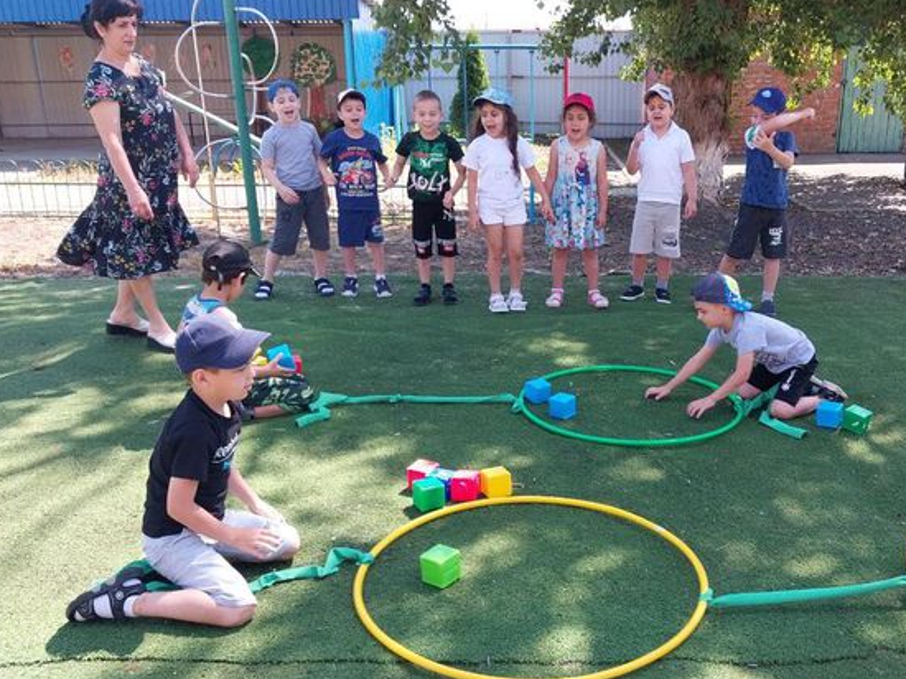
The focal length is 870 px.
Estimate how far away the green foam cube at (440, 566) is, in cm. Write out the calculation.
Edges: (440, 543), (440, 590)
True span ≈ 19.3 cm
Apparent span = 590 - 543 = 47 px
Depth = focal length * true span / apparent span = 870 * 19.3 / 47 = 357.3 cm
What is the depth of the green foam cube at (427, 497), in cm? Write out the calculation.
Edges: (429, 476), (429, 512)
True span ≈ 17.6 cm
Apparent span = 512 - 476 = 36 px
Depth = focal length * true span / apparent span = 870 * 17.6 / 36 = 425.3 cm
